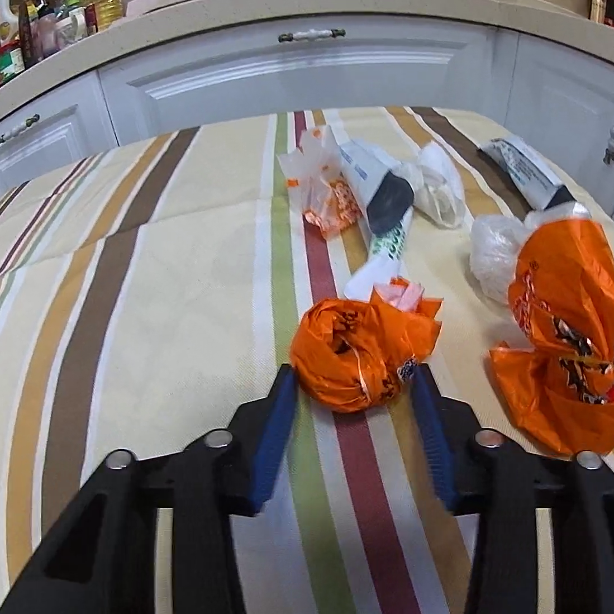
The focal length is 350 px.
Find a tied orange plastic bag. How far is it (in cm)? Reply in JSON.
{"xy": [353, 352], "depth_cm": 11.2}
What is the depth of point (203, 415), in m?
0.123
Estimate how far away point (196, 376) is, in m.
0.135
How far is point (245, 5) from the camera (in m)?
0.395
